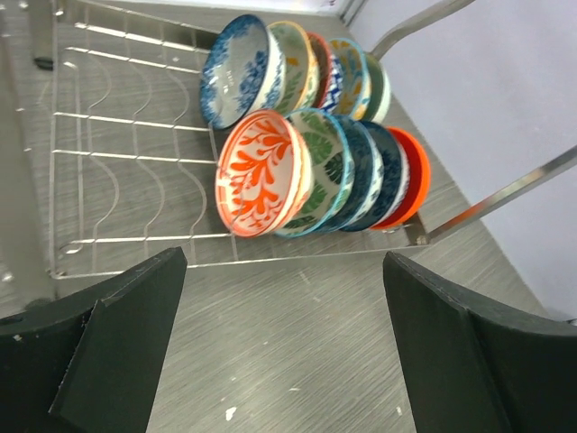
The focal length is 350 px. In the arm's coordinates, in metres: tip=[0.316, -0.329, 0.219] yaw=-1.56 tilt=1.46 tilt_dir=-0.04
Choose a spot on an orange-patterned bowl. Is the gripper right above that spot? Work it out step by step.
Orange-patterned bowl: at (261, 172)
Spot straight below the gripper: (185, 350)
Offset right in the image ≈ 0.039 m
Offset up in the image ≈ 0.169 m
Image right, in the arm's axes = (cos(yaw), sin(yaw)) = (cos(-1.56), sin(-1.56)) = (0.011, -1.000)
Image up, in the arm's axes = (-sin(yaw), cos(yaw)) = (1.000, 0.011)
Move = offset right · image right + offset up · image up = 0.039 · (0.011, -1.000) + 0.169 · (1.000, 0.011) = (0.169, -0.037) m
Goal = tip + move = (0.316, -0.329) + (0.169, -0.037) = (0.485, -0.366) m
Length of the move = √(0.169² + (-0.037)²) = 0.173 m
Lined up (within 0.02 m)? 0.173 ≥ 0.02, so no
